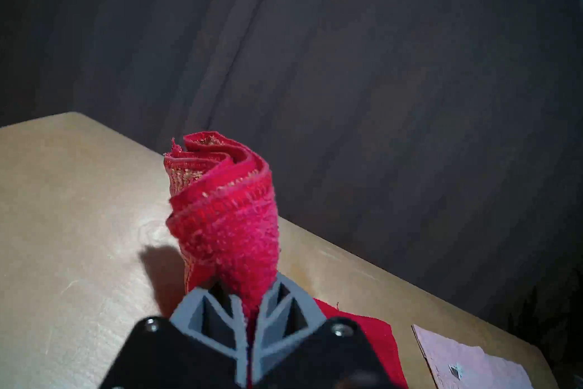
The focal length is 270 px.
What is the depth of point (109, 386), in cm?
5.5
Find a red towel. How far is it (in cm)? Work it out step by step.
Location: (230, 229)
Opposite edges: (170, 233), (278, 228)
Size in the image = √((278 - 170)² + (233 - 228)²) = 108 px
Actual size ≈ 4.2 cm
Distance from the camera = focal length × actual size / size in the image = 270 × 4.2 / 108 = 10.5 cm
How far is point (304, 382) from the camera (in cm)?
5.7
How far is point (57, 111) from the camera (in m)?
1.02
